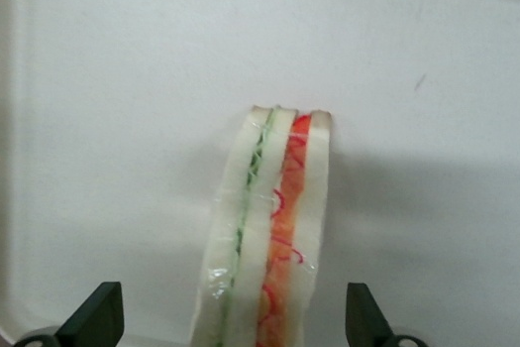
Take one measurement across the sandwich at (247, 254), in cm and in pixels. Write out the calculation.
Actual size ≈ 4.9 cm
Edge pixels: (206, 249), (318, 263)
Size in the image = √((318 − 206)² + (263 − 249)²) = 113 px
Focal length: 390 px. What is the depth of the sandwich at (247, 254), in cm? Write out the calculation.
Distance = focal length × actual size ÷ size in the image = 390 × 4.9 ÷ 113 = 16.9 cm
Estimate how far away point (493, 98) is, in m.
0.209
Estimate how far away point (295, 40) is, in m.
0.210
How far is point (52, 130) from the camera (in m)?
0.231
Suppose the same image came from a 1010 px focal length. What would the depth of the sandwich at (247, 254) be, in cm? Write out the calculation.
Distance = focal length × actual size ÷ size in the image = 1010 × 4.9 ÷ 113 = 43.8 cm
